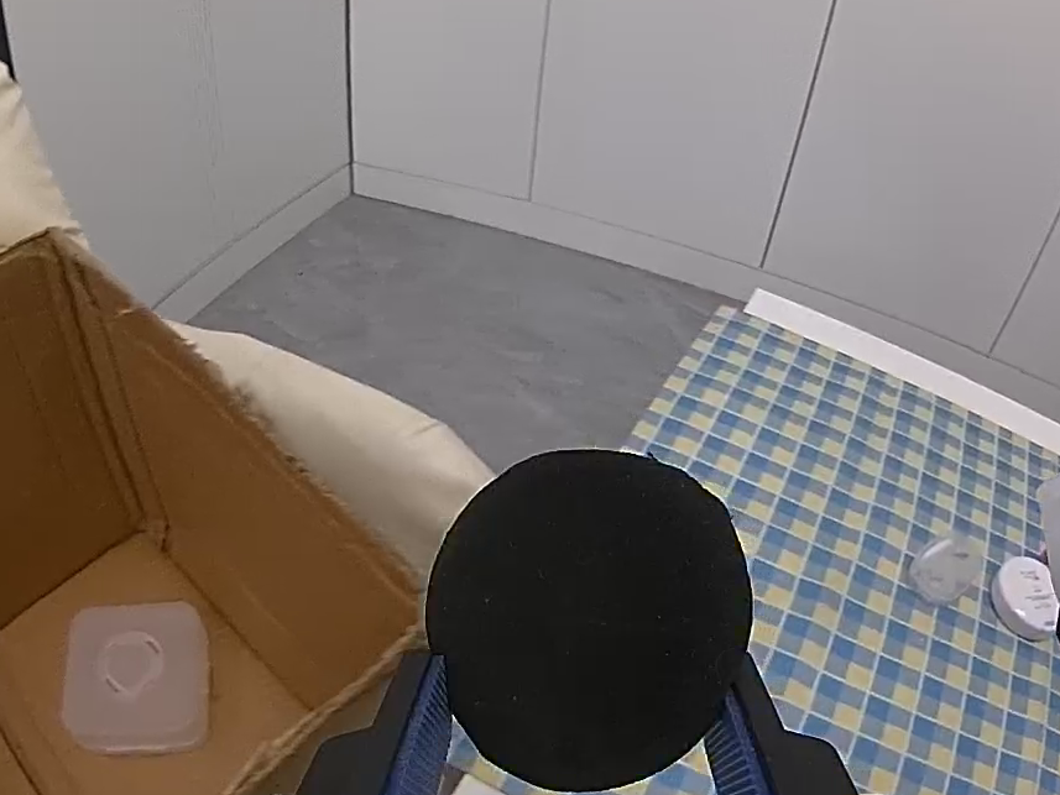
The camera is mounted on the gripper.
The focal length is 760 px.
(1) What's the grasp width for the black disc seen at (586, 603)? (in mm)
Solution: 50
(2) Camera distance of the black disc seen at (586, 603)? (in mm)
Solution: 116
